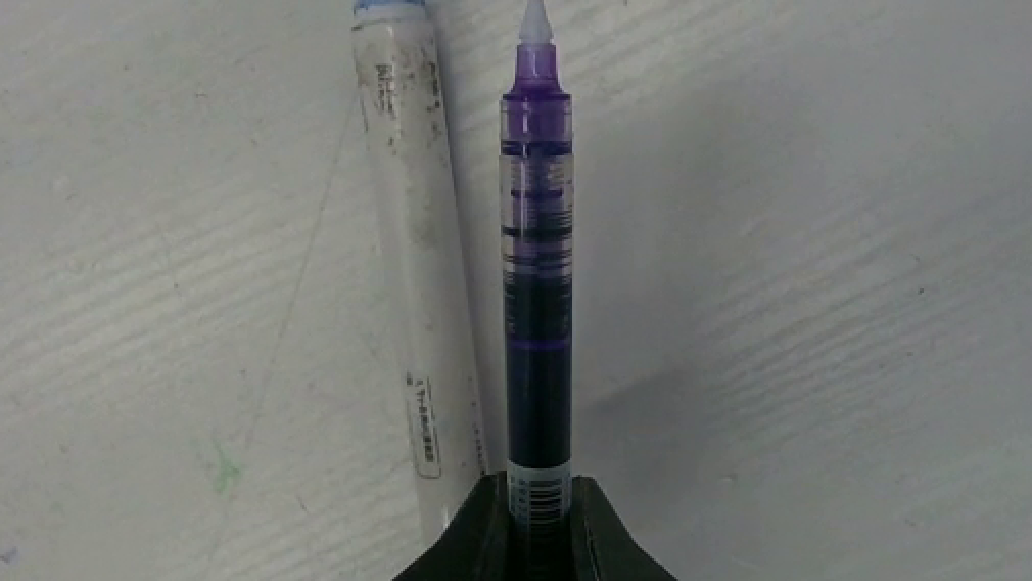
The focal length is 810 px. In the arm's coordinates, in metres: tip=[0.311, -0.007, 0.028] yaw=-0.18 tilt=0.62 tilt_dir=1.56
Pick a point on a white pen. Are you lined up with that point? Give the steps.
White pen: pixel (397, 64)
Going straight down, the gripper lands at: (540, 461)
Error right in the picture ≈ -0.026 m
Error up in the picture ≈ 0.069 m
Picture right, in the arm's axes = (cos(yaw), sin(yaw)) = (cos(-0.18), sin(-0.18)) = (0.984, -0.179)
Picture up, in the arm's axes = (-sin(yaw), cos(yaw)) = (0.179, 0.984)
Move = error right · picture right + error up · picture up = -0.026 · (0.984, -0.179) + 0.069 · (0.179, 0.984) = (-0.013, 0.073) m
Goal = tip + move = (0.311, -0.007) + (-0.013, 0.073) = (0.298, 0.066) m
Distance to move = √((-0.013)² + 0.073²) = 0.074 m
Lined up (within 0.02 m)? 0.074 ≥ 0.02, so no
